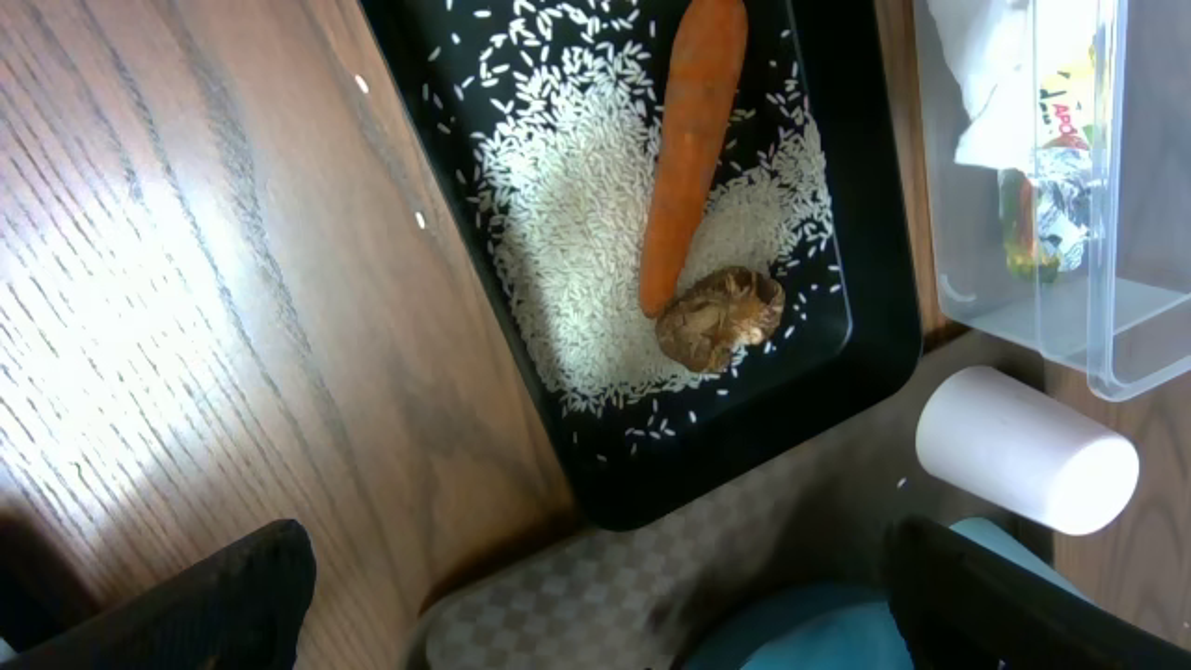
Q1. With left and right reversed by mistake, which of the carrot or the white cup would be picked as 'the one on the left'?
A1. the white cup

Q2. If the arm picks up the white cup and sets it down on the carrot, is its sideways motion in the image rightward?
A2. no

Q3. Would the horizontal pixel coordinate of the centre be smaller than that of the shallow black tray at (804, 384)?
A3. yes

